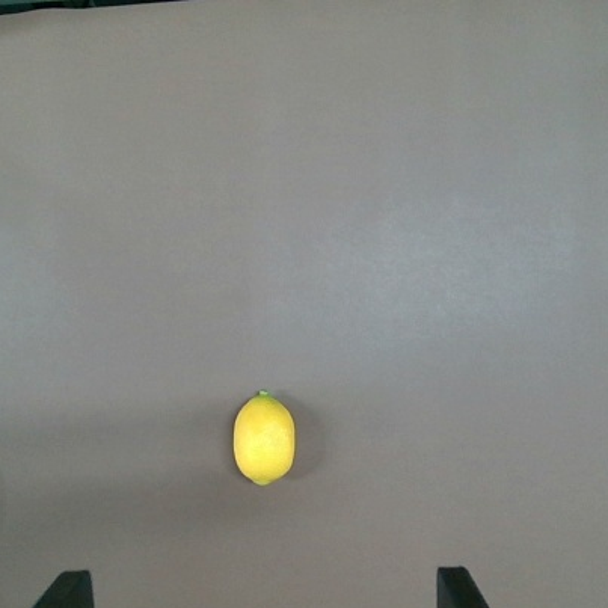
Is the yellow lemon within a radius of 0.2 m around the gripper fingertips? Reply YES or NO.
NO

